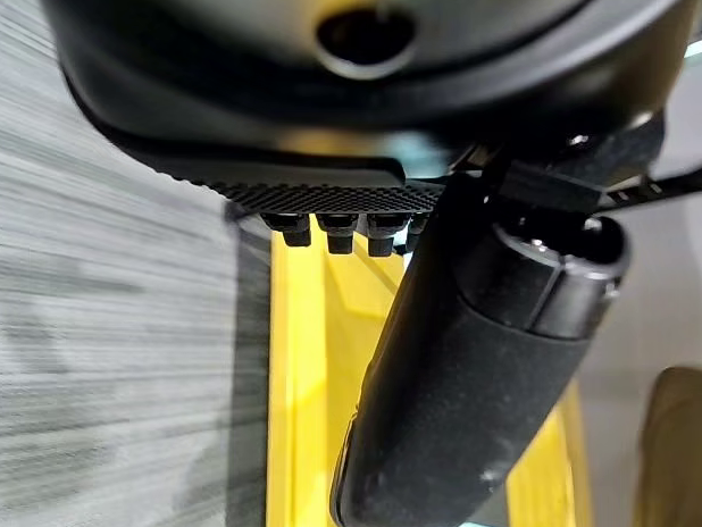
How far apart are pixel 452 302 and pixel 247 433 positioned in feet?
2.504

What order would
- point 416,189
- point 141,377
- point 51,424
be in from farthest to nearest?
point 141,377 > point 51,424 > point 416,189

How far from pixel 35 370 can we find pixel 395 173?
613mm

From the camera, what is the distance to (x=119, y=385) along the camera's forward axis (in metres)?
0.544

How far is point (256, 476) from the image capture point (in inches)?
27.52

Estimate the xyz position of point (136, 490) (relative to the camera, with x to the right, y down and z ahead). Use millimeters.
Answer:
(-335, 356, 535)

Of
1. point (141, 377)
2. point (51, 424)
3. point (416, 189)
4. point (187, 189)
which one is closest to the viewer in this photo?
point (416, 189)

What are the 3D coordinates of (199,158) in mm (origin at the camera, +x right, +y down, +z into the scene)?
(-28, -20, 67)

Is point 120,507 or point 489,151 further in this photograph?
point 120,507

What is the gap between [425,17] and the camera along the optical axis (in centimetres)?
4.6

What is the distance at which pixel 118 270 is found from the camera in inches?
22.44

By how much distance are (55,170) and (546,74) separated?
67.1 centimetres

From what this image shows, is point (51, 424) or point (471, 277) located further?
point (51, 424)

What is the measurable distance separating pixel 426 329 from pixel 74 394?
24.51 inches

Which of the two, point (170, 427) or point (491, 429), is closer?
point (491, 429)

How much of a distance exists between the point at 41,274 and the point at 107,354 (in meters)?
0.144

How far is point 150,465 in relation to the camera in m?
0.557

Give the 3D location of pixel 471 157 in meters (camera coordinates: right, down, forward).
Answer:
(0.022, -0.019, 0.062)

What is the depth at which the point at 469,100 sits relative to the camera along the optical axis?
0.171 ft

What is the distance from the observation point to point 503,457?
67mm

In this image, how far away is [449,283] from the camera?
6.1cm

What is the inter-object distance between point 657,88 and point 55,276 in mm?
652

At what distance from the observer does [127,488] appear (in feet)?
1.728
